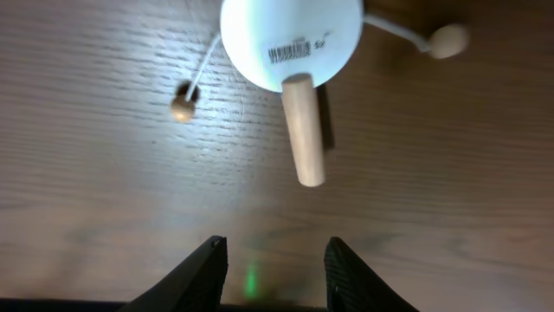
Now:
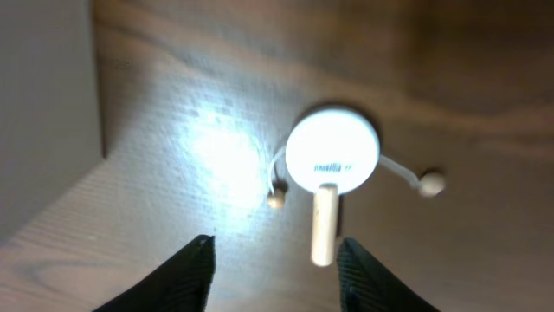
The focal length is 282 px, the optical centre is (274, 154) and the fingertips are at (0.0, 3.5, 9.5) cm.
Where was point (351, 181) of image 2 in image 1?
[329, 65]
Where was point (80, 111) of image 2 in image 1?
out of view
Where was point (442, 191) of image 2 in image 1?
[464, 49]
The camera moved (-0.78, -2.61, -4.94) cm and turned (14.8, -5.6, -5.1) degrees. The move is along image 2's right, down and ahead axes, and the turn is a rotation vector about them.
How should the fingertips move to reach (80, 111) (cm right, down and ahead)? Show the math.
In image 1: out of view, so can't triangulate
Estimated depth ~ 15.1 cm
Right of the camera = (x - centre x) * depth / focal length = (80 - 274) * 15.1 / 282 = -10.4 cm
Down from the camera = (y - centre y) * depth / focal length = (111 - 154) * 15.1 / 282 = -2.3 cm
Offset = (right, down, depth) - fingertips = (-10.4, -2.3, 15.1) - (0.0, 3.5, 9.5) = (-10.4, -5.8, 5.6) cm
Is that point where the fingertips would close? no
